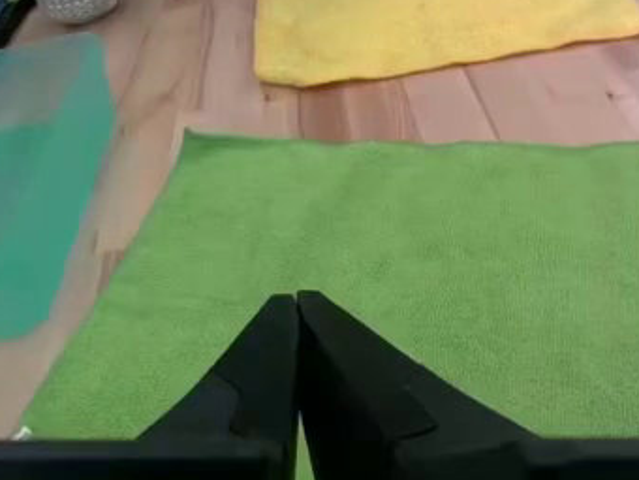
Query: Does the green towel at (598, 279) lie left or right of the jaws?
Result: Right
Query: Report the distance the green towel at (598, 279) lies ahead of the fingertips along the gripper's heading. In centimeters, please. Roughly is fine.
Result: 16 cm
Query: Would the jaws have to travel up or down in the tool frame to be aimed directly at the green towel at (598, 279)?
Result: Down
